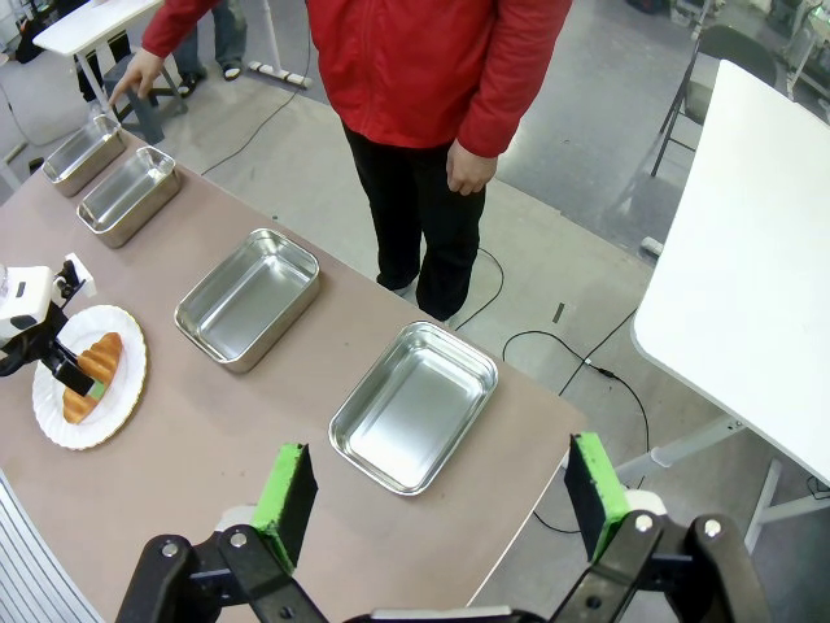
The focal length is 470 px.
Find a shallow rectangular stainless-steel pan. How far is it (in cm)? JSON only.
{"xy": [410, 412], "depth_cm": 55.6}
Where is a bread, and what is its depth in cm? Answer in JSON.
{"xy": [96, 362], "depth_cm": 54.0}
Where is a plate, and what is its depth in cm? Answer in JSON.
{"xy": [96, 321], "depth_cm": 59.9}
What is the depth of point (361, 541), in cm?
48.1
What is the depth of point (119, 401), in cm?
54.2
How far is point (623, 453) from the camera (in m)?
1.38
